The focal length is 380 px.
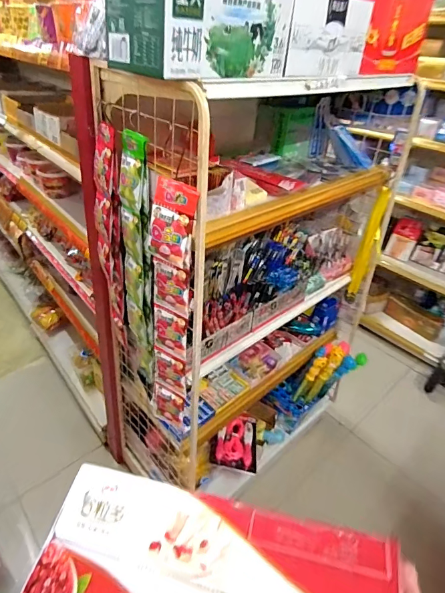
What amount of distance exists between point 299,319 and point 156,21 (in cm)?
117.1

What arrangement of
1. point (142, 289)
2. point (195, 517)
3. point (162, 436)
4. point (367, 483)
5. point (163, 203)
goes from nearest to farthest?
point (195, 517)
point (163, 203)
point (142, 289)
point (162, 436)
point (367, 483)

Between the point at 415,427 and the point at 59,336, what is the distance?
5.565ft

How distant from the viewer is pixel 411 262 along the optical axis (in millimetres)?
2163

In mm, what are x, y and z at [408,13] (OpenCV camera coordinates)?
(465, -713, 899)

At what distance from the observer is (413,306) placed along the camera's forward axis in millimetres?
2176

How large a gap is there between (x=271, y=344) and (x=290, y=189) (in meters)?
0.648

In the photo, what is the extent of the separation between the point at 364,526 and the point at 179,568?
1589 mm

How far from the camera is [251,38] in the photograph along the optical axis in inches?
22.67

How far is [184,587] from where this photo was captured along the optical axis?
0.279 m

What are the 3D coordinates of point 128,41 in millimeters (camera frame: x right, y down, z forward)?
(-144, -393, 528)

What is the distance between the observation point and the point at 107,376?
1.270 m

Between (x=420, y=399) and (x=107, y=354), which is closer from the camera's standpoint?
(x=107, y=354)

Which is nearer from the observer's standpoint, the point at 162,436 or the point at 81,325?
the point at 162,436

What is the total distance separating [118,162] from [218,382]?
0.764m

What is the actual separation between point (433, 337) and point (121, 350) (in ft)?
5.795

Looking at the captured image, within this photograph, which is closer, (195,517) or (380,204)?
(195,517)

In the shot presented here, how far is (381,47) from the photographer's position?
2.940ft

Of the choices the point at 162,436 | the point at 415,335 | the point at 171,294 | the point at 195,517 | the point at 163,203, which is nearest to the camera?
the point at 195,517

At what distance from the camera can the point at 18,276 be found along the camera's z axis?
7.178 ft

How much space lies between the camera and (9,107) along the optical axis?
1.298 metres

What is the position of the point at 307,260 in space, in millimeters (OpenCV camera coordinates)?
(265, -120, 1210)

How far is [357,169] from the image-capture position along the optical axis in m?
1.151
